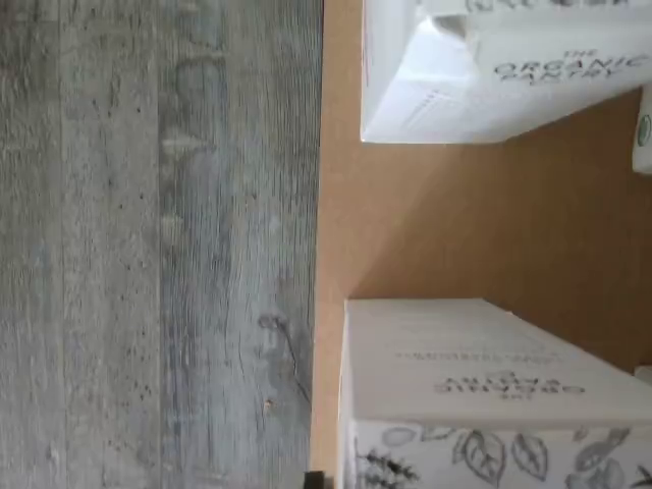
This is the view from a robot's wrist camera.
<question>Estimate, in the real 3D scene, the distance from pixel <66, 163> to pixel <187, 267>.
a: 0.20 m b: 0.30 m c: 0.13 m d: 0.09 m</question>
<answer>d</answer>
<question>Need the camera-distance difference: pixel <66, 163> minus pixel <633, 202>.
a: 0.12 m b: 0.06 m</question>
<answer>b</answer>
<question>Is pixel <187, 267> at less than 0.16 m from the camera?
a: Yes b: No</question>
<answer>b</answer>
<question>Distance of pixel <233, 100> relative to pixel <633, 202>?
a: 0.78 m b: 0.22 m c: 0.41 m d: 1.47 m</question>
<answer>b</answer>
